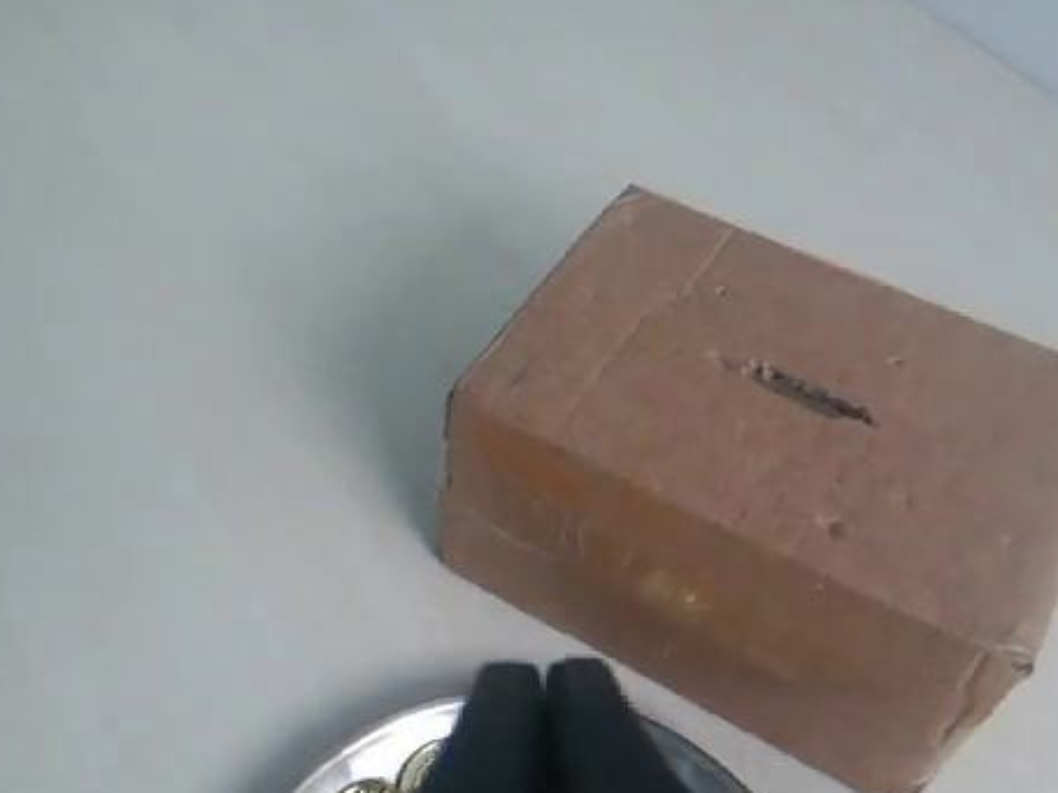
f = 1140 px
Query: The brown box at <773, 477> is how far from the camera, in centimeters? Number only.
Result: 36.5
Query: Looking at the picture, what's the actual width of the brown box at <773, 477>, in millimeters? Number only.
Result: 195
